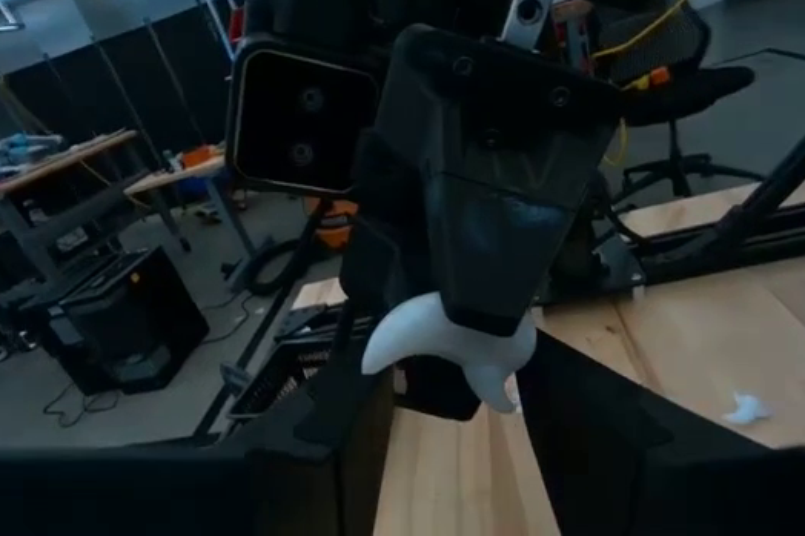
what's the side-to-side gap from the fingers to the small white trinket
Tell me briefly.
Probably 0.5 cm left.

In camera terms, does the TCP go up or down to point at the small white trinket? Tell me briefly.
Up, in the camera frame.

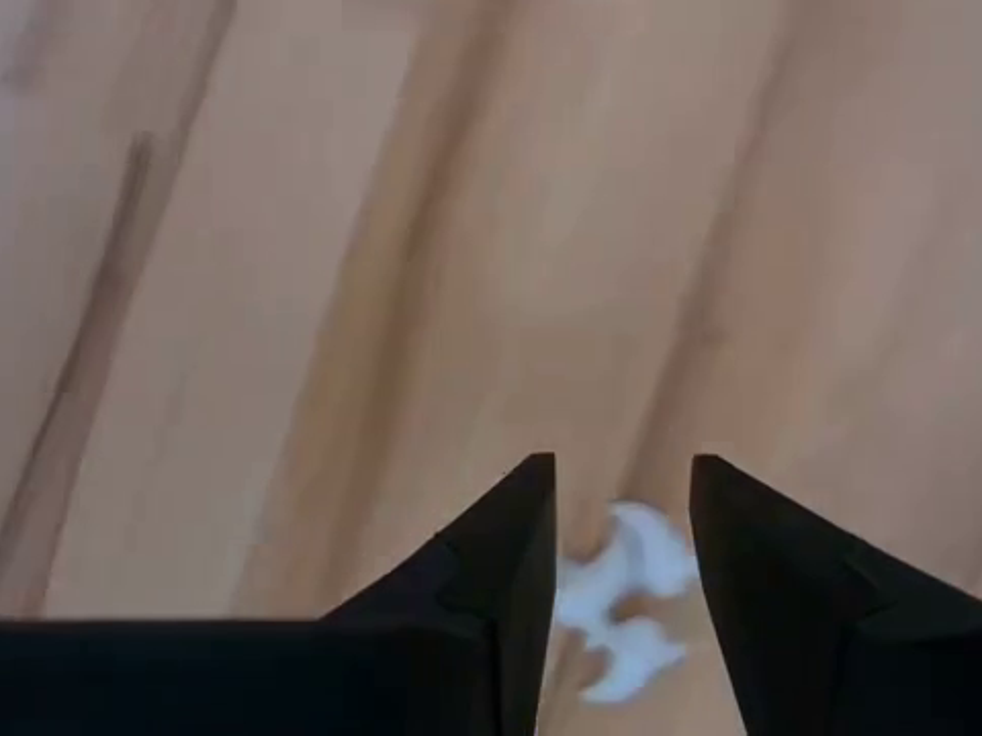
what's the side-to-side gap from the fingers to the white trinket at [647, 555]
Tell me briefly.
Probably 1.1 cm right.

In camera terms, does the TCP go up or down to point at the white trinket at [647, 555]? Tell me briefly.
Down, in the camera frame.

